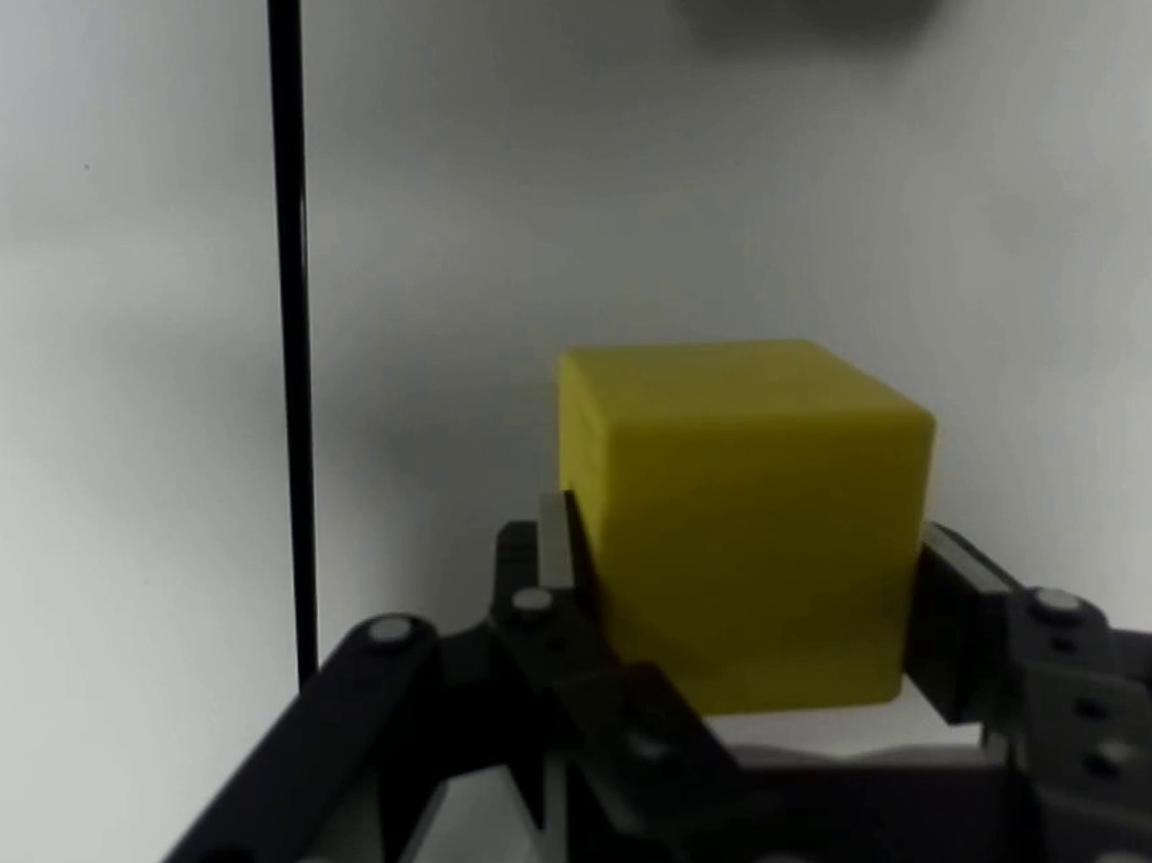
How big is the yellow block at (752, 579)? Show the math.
Real size ≈ 6.9 cm
Endpoints: (743, 343), (757, 710)
Size in the image = √((757 − 743)² + (710 − 343)²) = 367 px
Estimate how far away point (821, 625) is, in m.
0.146
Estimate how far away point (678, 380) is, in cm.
15.6
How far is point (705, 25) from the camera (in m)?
0.201
